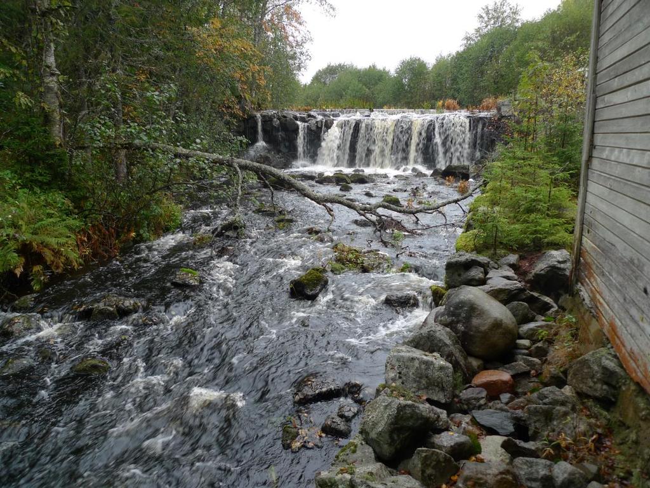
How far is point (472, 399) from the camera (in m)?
4.539
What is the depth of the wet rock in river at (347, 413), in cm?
512.1
